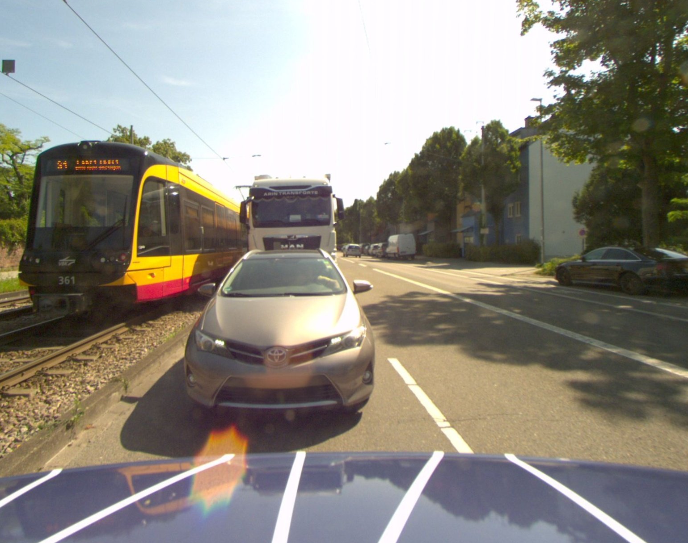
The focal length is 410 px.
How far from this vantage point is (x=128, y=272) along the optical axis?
6.72 meters

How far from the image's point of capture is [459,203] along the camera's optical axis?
48.1 meters

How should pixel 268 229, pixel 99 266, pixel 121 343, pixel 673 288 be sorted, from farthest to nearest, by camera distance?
1. pixel 673 288
2. pixel 268 229
3. pixel 121 343
4. pixel 99 266

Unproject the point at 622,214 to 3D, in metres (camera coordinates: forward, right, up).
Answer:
(21.67, 13.55, 2.91)

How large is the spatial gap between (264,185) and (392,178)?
54.8 meters

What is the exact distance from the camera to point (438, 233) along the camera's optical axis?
4867 cm

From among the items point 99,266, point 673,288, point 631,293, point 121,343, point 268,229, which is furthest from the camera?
point 631,293

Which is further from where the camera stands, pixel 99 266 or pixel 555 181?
pixel 555 181

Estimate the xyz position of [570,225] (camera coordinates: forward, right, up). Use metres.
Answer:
(33.80, 17.37, 3.67)

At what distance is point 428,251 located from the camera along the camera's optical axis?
45859 mm

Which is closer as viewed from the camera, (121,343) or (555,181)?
(121,343)

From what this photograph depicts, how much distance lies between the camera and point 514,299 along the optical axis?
11874 mm

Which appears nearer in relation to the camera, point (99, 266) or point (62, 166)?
point (99, 266)

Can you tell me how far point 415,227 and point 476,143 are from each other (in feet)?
87.1

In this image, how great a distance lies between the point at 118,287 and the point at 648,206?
18.2m

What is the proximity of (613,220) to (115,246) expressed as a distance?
23555 mm

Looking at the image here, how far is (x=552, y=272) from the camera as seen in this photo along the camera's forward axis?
2069 cm

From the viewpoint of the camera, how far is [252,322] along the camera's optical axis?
383cm

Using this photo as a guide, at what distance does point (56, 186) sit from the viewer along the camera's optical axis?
743 cm

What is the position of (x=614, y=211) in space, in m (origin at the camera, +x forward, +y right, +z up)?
(22.10, 13.45, 3.11)

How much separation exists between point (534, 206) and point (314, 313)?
33.3 meters

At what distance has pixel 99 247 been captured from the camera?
5853mm

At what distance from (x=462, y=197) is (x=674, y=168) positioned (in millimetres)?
21215
